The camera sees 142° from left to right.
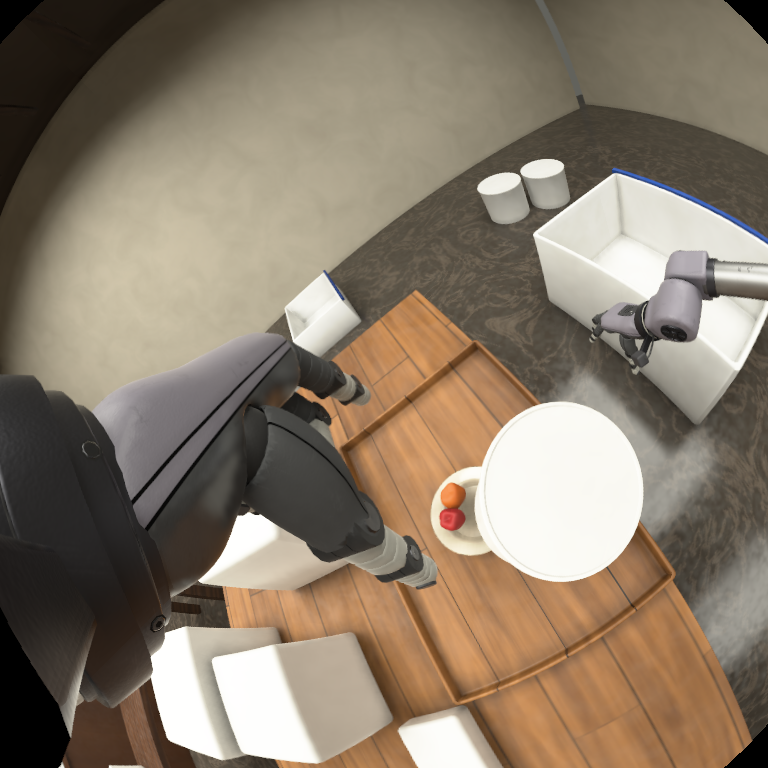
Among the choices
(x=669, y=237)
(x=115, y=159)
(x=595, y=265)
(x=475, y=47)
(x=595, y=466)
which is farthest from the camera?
(x=475, y=47)

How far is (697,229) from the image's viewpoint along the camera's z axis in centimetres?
84.4

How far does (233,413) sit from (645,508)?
56.70 inches

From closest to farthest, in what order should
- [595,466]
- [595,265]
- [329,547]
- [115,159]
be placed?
[329,547], [595,466], [595,265], [115,159]

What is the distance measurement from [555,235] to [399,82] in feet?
8.080

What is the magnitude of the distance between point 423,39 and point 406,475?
12.654 ft

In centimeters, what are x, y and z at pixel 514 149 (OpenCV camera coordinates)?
(153.8, -276.4, 268.0)

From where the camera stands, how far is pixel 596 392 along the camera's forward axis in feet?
3.983

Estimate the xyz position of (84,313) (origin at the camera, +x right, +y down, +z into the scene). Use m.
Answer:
(-3.281, -0.772, 2.188)

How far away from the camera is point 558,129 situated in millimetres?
2487

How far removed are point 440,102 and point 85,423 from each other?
12.435 feet

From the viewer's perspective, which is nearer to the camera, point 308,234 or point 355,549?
point 355,549

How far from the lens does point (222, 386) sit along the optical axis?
2.66 inches

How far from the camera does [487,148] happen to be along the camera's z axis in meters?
2.784

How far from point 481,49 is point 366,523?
4312 millimetres

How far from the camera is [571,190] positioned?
1897 mm

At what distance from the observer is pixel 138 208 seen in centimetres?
191.8

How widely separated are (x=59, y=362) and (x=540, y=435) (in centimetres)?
460.5

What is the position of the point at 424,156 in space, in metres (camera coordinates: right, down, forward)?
(0.435, -2.442, 2.677)

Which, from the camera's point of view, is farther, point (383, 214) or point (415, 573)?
point (383, 214)

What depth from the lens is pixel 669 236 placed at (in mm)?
1069

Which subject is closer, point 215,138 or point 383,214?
point 215,138

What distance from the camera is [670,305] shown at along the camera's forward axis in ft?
0.897
